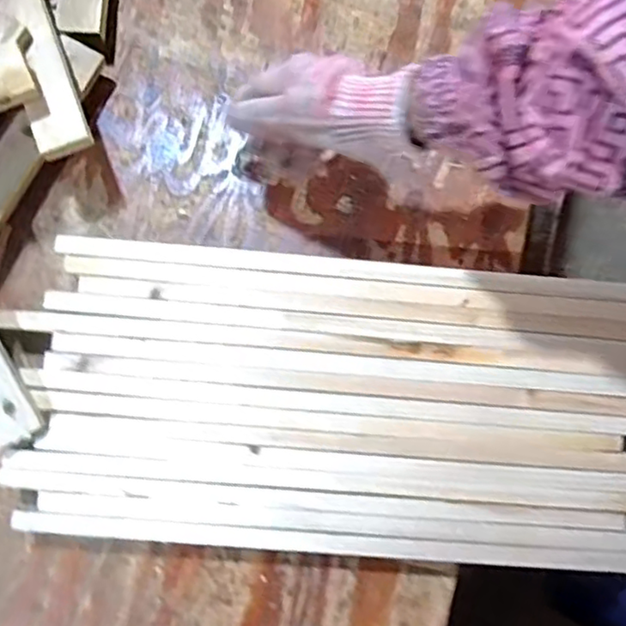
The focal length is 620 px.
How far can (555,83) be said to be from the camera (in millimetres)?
342

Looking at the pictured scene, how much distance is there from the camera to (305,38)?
58.7 centimetres

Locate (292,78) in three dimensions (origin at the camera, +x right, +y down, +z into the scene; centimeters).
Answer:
(-1.5, -16.3, 44.0)

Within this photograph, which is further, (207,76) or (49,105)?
(207,76)

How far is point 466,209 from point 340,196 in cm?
11.2

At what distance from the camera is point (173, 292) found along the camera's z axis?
1.680ft

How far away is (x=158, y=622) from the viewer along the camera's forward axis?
20.05 inches

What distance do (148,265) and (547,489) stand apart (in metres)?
0.368

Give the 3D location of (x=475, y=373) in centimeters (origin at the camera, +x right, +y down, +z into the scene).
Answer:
(13.0, 4.9, 50.4)

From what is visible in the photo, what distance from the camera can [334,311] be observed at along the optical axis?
51.0 centimetres

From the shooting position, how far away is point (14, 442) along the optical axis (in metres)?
0.481

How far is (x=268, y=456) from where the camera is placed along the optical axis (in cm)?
49.5

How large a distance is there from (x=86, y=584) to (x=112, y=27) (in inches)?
19.14

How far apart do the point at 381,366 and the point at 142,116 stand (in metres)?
0.317

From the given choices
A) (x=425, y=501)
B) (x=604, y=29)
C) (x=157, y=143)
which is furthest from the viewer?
(x=157, y=143)

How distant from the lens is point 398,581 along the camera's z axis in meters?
0.517

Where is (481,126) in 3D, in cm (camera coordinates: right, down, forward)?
(10.2, -11.3, 38.3)

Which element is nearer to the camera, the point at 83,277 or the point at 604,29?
the point at 604,29

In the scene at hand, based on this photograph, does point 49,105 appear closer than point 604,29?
No

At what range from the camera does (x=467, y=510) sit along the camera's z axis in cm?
48.9

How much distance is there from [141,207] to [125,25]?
17.2 centimetres

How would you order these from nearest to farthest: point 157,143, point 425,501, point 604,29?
point 604,29
point 425,501
point 157,143

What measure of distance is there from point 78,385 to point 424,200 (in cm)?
33.7
